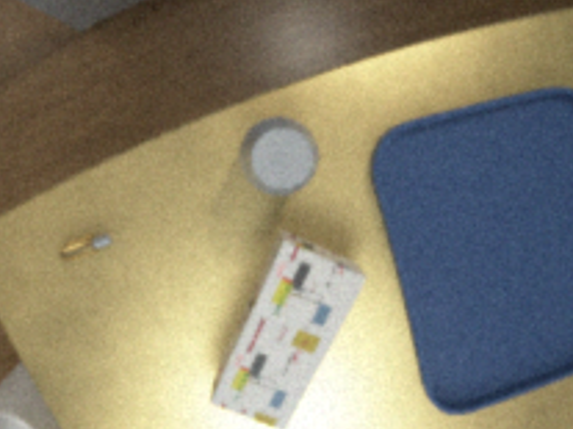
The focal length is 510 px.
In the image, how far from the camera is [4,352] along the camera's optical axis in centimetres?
111.8

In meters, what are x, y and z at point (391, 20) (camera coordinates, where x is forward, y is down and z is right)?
(1.060, -0.428, 0.231)

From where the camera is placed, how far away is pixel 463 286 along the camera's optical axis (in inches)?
14.69

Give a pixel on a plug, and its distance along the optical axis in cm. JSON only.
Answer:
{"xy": [84, 247], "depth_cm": 34.2}

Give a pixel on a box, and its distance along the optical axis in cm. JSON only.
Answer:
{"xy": [286, 330], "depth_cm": 33.1}

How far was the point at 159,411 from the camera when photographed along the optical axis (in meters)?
0.378

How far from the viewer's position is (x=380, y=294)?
374mm

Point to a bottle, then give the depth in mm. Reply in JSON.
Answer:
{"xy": [278, 156], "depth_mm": 251}

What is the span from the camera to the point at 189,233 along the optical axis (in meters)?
0.359

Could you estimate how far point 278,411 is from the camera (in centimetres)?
34.0

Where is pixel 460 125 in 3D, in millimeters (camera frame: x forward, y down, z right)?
(355, -67, 125)

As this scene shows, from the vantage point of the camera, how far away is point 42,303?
1.178 ft

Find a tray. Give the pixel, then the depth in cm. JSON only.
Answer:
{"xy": [502, 244], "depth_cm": 37.0}

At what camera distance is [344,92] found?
1.149 feet
